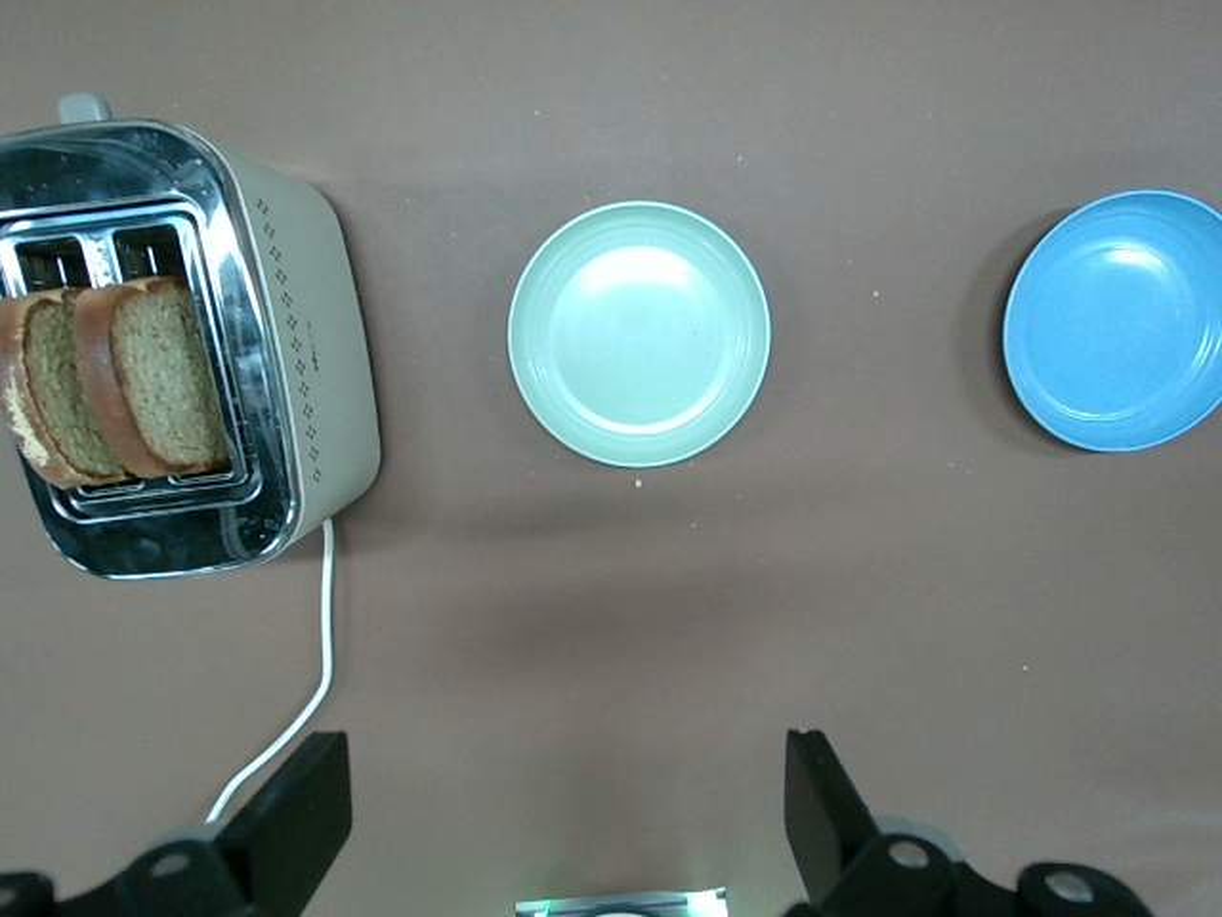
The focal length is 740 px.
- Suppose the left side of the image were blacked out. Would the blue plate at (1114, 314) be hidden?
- No.
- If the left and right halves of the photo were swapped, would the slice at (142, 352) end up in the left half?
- No.
